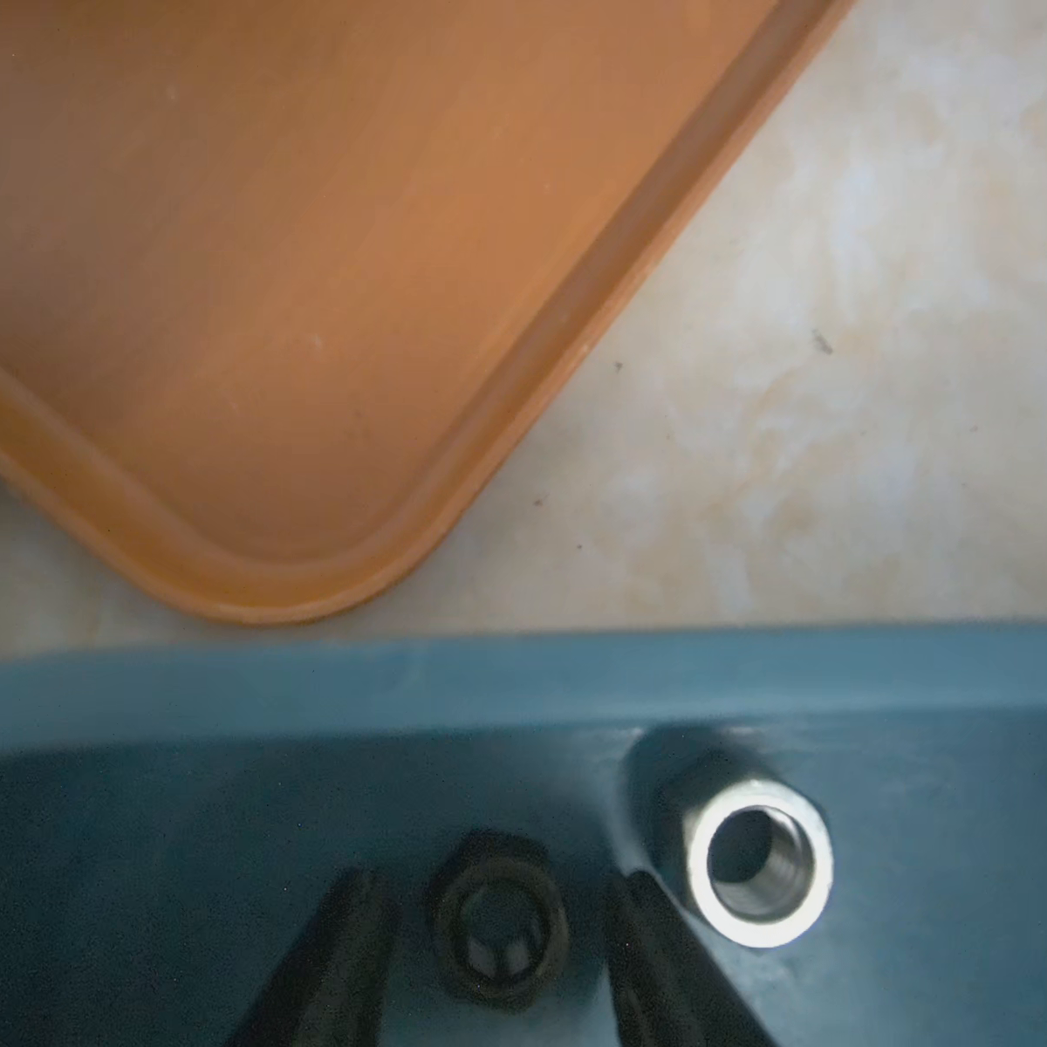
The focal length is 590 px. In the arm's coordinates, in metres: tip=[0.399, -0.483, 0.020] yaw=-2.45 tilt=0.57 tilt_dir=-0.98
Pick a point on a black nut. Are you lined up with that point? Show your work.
Black nut: at (496, 913)
Spot straight below the gripper: (478, 883)
Offset right in the picture ≈ 0.002 m
Offset up in the picture ≈ -0.003 m
Picture right, in the arm's axes = (cos(yaw), sin(yaw)) = (cos(-2.45), sin(-2.45)) = (-0.770, -0.638)
Picture up, in the arm's axes = (-sin(yaw), cos(yaw)) = (0.638, -0.770)
Move = offset right × picture right + offset up × picture up = 0.002 × (-0.770, -0.638) + (-0.003) × (0.638, -0.770) = (-0.003, 0.001) m
Target = tip + move = (0.399, -0.483) + (-0.003, 0.001) = (0.396, -0.482) m
Distance to move = √((-0.003)² + 0.001²) = 0.003 m
Lined up (within 0.02 m)? 0.003 < 0.02, so yes
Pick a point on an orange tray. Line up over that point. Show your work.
Orange tray: at (235, 252)
Spot straight below the gripper: (478, 883)
Offset right in the picture ≈ -0.041 m
Offset up in the picture ≈ 0.098 m
Picture right, in the arm's axes = (cos(yaw), sin(yaw)) = (cos(-2.45), sin(-2.45)) = (-0.770, -0.638)
Picture up, in the arm's axes = (-sin(yaw), cos(yaw)) = (0.638, -0.770)
Move = offset right × picture right + offset up × picture up = -0.041 × (-0.770, -0.638) + 0.098 × (0.638, -0.770) = (0.094, -0.049) m
Target = tip + move = (0.399, -0.483) + (0.094, -0.049) = (0.493, -0.532) m
Distance to move = √(0.094² + (-0.049)²) = 0.106 m
Lined up before moving (within 0.02 m)? 0.106 ≥ 0.02, so no
